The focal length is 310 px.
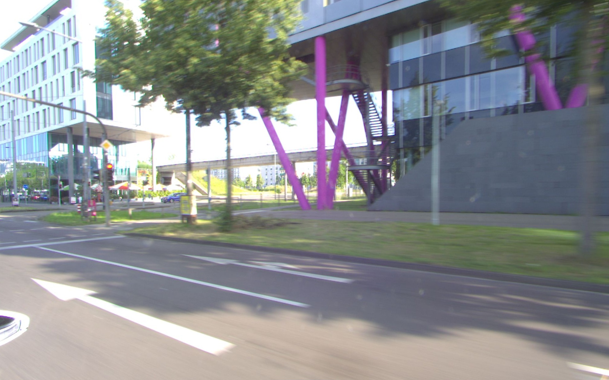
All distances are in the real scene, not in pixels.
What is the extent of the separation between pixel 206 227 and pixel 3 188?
2824 inches

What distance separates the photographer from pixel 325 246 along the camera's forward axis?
342 inches

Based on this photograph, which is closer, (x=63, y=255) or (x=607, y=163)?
(x=63, y=255)

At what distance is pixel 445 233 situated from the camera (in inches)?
416

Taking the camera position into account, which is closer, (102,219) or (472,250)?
(472,250)

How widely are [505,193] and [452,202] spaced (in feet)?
8.34

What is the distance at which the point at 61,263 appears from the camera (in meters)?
7.05

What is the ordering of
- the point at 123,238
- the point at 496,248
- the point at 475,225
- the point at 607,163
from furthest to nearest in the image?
the point at 607,163 → the point at 475,225 → the point at 123,238 → the point at 496,248

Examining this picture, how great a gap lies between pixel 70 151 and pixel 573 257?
2172 inches

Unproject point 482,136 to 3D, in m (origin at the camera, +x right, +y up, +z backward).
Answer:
(9.46, 2.75, -16.68)

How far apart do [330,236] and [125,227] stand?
400 inches

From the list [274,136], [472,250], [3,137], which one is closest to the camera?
[472,250]

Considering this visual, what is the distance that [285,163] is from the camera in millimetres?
23899

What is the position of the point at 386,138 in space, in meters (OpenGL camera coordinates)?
(7.72, 4.73, -29.65)

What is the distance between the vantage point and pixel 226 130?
12.2 meters

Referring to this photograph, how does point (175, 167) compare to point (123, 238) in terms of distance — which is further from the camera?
point (175, 167)

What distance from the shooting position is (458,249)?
8103 mm

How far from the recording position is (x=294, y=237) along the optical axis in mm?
10435

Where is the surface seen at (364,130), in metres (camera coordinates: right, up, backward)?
(5.68, 5.42, -29.89)

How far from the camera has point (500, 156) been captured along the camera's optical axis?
16.3 m

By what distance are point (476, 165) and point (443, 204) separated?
267cm

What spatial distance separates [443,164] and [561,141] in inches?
208

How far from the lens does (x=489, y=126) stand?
16506mm
